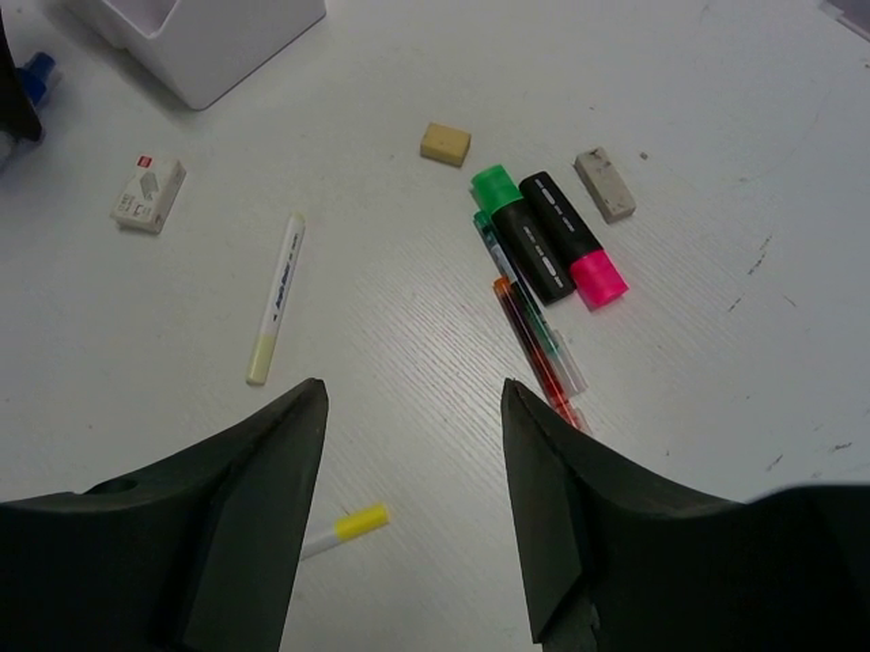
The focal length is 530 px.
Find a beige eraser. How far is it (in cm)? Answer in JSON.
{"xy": [593, 166], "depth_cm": 38.0}
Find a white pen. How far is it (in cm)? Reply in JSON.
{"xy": [261, 359], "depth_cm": 34.2}
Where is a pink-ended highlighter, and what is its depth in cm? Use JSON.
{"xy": [578, 247], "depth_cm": 35.3}
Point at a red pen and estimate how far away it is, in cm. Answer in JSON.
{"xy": [551, 387], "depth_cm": 33.4}
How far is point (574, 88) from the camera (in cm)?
41.4
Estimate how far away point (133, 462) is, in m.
0.328
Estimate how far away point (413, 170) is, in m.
0.392
